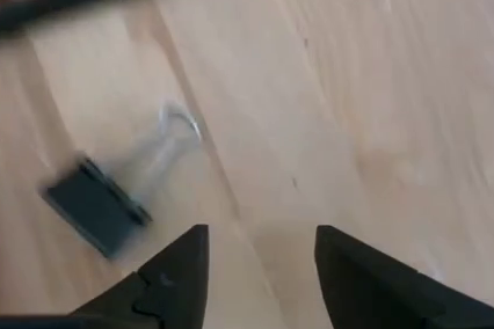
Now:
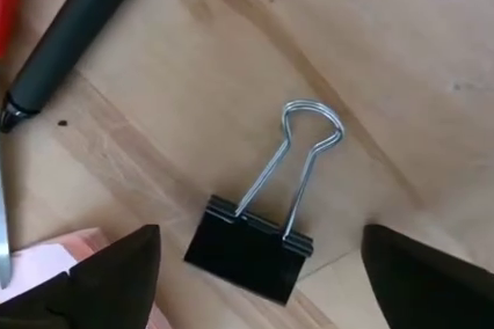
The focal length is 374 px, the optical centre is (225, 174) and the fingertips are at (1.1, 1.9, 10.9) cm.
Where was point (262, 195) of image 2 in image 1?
[125, 168]
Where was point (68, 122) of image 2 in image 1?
out of view
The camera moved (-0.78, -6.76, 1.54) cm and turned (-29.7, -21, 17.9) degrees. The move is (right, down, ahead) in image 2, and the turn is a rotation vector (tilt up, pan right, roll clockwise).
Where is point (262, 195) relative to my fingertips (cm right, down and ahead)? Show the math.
Same point in image 1: (125, 168)
Lens distortion: small
Without the rotation = (125, 168) rotated by (29.7, 21, -17.9) degrees = (231, -28)
Parallax in y = -28 - 195 = -223 px
Pixels from centre = -28 - 174 = -202 px
Depth = (focal length × move down - pixels from centre × move ahead) / parallax = (374 × (-6.76) - (-202) × 1.54) / (-223) = (-2528.24 - (-311.08)) / (-223) = -2217.16 / (-223) = 9.9 cm
Right of the camera = (x - centre x) × depth / focal length = (262 - 225) × 9.9 / 374 = 1.0 cm
Down from the camera = (y - centre y) × depth / focal length = (195 - 174) × 9.9 / 374 = 0.6 cm
From the fingertips = (right, down, depth) - fingertips = (1.0, 0.6, 9.9) - (1.1, 1.9, 10.9) = (-0.1, -1.3, -1.0) cm
Between the fingers? maybe
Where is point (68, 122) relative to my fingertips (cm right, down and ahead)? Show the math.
Same point in image 1: out of view, so can't triangulate
Depth by eye ≈ 10.3 cm
Right of the camera = (x - centre x) × depth / focal length = (68 - 225) × 10.3 / 374 = -4.3 cm
Down from the camera = (y - centre y) × depth / focal length = (122 - 174) × 10.3 / 374 = -1.4 cm
From the fingertips = (right, down, depth) - fingertips = (-4.3, -1.4, 10.3) - (1.1, 1.9, 10.9) = (-5.4, -3.3, -0.6) cm
Between the fingers? no
